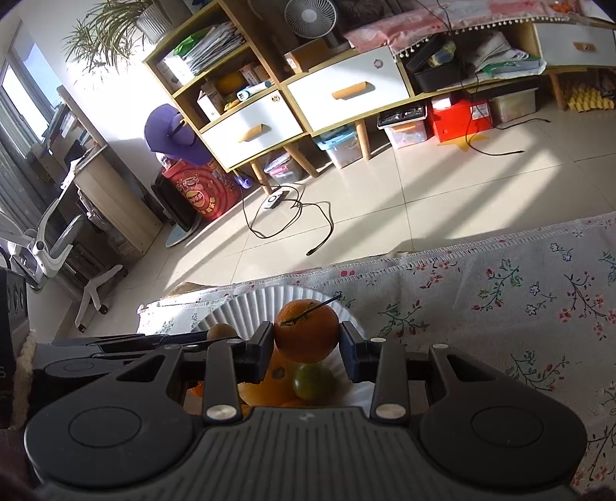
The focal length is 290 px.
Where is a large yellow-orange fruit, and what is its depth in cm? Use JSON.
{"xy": [307, 340], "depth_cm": 12.6}
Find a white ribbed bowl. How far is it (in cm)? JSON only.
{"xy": [255, 306], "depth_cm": 24.2}
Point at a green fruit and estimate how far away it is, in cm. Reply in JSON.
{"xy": [315, 381], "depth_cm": 16.4}
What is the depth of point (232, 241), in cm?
109.8
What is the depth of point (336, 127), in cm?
90.2
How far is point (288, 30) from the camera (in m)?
0.747
